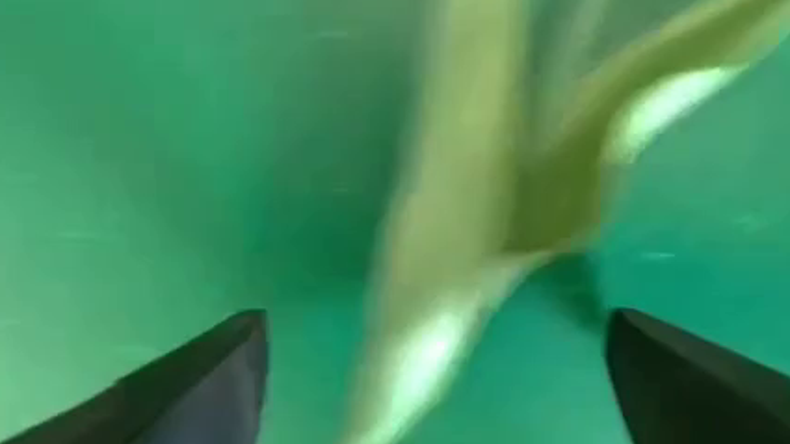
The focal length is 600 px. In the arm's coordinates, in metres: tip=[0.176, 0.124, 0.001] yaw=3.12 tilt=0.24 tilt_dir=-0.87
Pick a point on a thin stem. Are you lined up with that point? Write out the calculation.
Thin stem: at (437, 324)
Spot straight below the gripper: (446, 328)
Offset right in the image ≈ -0.001 m
Offset up in the image ≈ 0.002 m
Image right, in the arm's axes = (cos(yaw), sin(yaw)) = (cos(3.12), sin(3.12)) = (-1.000, 0.022)
Image up, in the arm's axes = (-sin(yaw), cos(yaw)) = (-0.022, -1.000)
Move = offset right × image right + offset up × image up = -0.001 × (-1.000, 0.022) + 0.002 × (-0.022, -1.000) = (0.001, -0.002) m
Goal = tip + move = (0.176, 0.124) + (0.001, -0.002) = (0.177, 0.122) m
Distance to move = √(0.001² + (-0.002)²) = 0.002 m
Lined up (within 0.02 m)? 0.002 < 0.02, so yes
